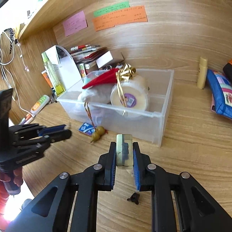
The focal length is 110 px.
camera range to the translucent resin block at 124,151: 10.2 centimeters
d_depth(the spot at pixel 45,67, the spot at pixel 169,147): 18.5 centimeters
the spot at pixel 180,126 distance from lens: 19.7 centimeters
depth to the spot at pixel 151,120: 14.4 centimeters
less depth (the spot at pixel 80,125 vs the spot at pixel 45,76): The spot at pixel 80,125
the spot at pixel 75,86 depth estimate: 30.1 centimeters
